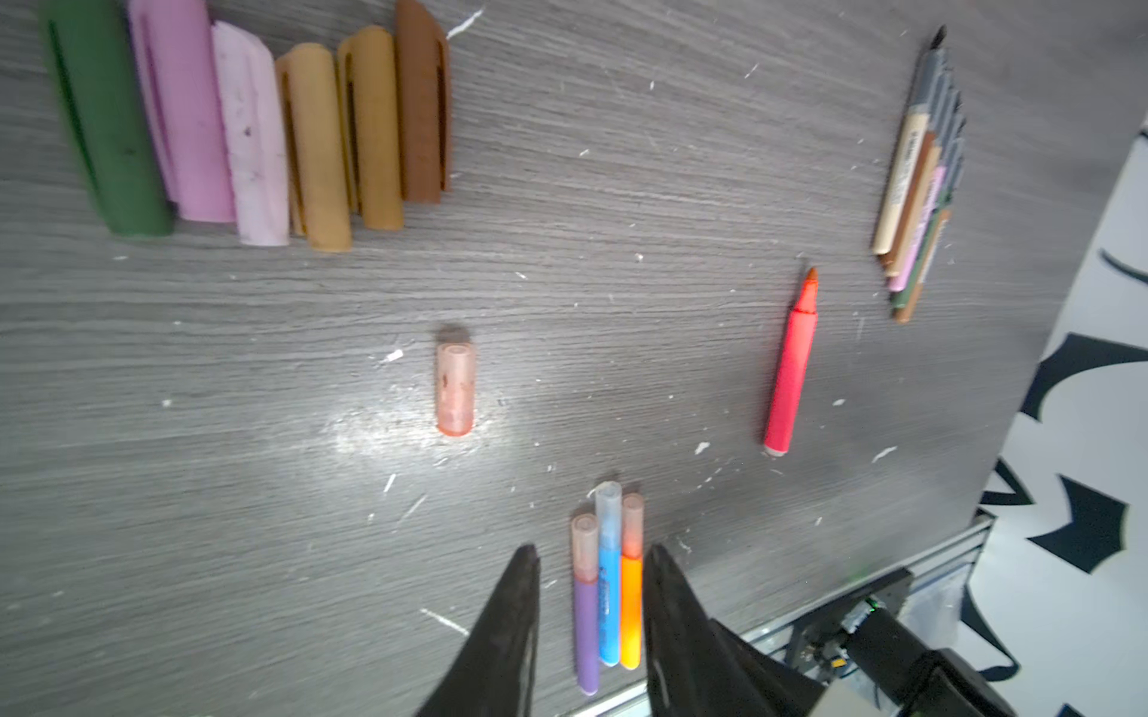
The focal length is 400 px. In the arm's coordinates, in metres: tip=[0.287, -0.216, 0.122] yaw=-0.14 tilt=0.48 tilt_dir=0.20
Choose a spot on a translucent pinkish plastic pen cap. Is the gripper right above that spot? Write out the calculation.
Translucent pinkish plastic pen cap: at (456, 354)
Where the gripper would land: (482, 393)
Error right in the picture ≈ -0.010 m
Error up in the picture ≈ 0.024 m
Picture right, in the arm's axes = (cos(yaw), sin(yaw)) = (cos(-0.14), sin(-0.14)) = (0.990, -0.140)
Picture up, in the arm's axes = (-sin(yaw), cos(yaw)) = (0.140, 0.990)
Move = error right × picture right + error up × picture up = -0.010 × (0.990, -0.140) + 0.024 × (0.140, 0.990) = (-0.007, 0.025) m
Target = tip + move = (0.287, -0.216) + (-0.007, 0.025) = (0.280, -0.191) m
Distance to move = √((-0.007)² + 0.025²) = 0.026 m
Lined up (within 0.02 m)? 0.026 ≥ 0.02, so no
